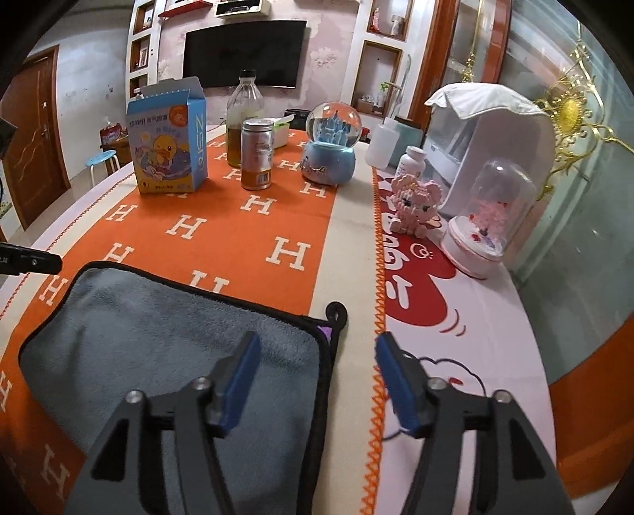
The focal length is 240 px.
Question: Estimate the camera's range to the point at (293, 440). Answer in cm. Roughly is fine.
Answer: 13cm.

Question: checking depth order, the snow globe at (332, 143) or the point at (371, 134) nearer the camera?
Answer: The snow globe at (332, 143).

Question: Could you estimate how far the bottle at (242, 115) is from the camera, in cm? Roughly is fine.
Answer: 37cm.

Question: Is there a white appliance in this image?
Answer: Yes.

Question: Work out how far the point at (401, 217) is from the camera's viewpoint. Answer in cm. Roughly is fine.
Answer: 35cm.

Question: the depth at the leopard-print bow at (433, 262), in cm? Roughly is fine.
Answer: Leopard-print bow not found.

